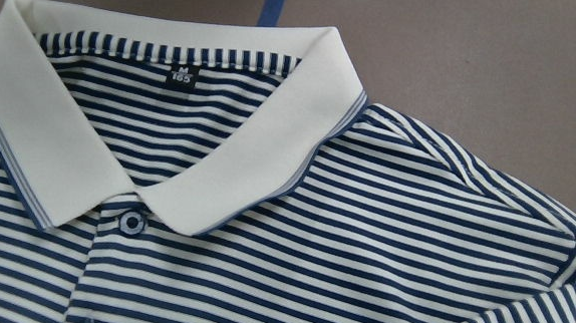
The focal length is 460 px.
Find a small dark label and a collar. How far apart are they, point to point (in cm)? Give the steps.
Small dark label: pixel (182, 76), depth ≈ 22.7 cm
Collar: pixel (61, 168), depth ≈ 20.8 cm
Offset across the image ≈ 6.8 cm
Depth offset = 22.7 − 20.8 = 1.9 cm
Total distance = √(offset across the image² + depth offset²) = √(6.8² + 1.9²) = 7.1 cm
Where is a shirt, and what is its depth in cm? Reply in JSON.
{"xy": [191, 238], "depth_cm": 20.4}
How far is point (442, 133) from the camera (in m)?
0.222
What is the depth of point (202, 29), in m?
0.237
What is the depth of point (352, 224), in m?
0.209
